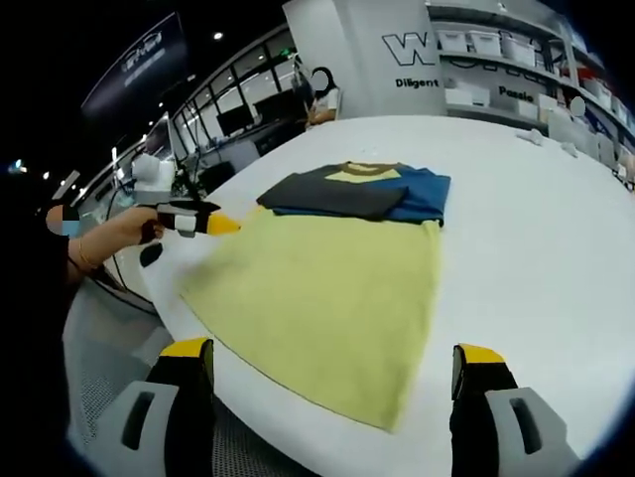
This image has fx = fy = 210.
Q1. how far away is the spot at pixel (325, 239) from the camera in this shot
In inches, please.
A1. I'd estimate 11.3 in.

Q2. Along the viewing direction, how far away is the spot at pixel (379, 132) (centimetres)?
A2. The camera is 65.4 cm from the spot at pixel (379, 132).

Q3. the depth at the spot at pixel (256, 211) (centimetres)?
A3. Looks like 41.3 cm.

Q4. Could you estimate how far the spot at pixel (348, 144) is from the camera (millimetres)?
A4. Looks like 609 mm.

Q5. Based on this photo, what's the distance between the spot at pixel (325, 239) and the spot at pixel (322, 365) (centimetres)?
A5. It's about 16.7 cm.

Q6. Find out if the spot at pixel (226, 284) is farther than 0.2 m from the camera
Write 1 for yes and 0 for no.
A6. 1

